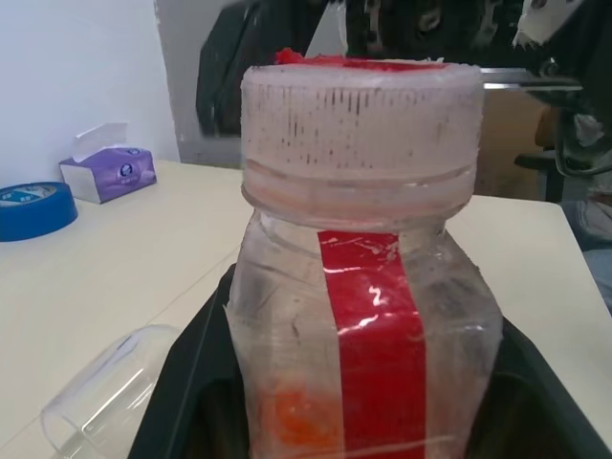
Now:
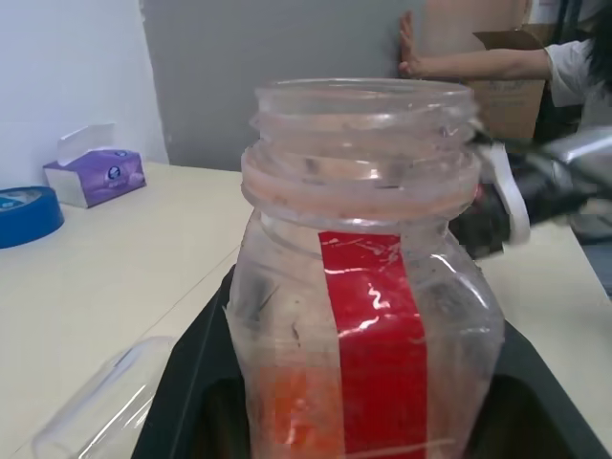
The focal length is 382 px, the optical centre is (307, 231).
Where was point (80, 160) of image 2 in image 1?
[94, 157]
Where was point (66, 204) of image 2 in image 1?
[80, 199]
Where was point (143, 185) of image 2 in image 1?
[154, 182]
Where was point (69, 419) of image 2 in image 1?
[74, 396]
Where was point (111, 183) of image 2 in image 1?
[123, 179]
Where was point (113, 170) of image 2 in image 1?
[125, 168]
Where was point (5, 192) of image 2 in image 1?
[23, 187]
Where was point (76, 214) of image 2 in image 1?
[89, 209]
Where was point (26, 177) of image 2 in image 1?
[43, 173]
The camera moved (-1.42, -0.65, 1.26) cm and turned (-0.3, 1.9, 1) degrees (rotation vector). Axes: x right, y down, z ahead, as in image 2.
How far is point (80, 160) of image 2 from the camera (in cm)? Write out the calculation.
In image 1: (94, 157)
Lens distortion: small
Without the rotation = (94, 157) rotated by (0.3, -1.9, -1) degrees = (76, 157)
Disparity in x = 76 - 80 = -4 px, too small to triangulate
Depth by eye ~ 61.6 cm
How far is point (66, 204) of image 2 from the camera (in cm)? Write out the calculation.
In image 1: (80, 199)
Lens distortion: small
Without the rotation = (80, 199) rotated by (0.3, -1.9, -1) degrees = (62, 200)
Disparity in x = 62 - 66 = -4 px, too small to triangulate
Depth by eye ~ 63.1 cm
